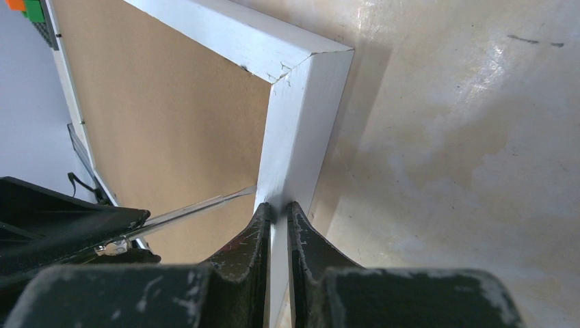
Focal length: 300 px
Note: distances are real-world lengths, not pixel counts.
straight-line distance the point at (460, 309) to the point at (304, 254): 5.3 cm
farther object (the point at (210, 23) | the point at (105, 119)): the point at (105, 119)
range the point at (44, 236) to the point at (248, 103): 11.2 cm
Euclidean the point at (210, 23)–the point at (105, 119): 37.2 cm
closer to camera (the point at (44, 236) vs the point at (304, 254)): the point at (304, 254)
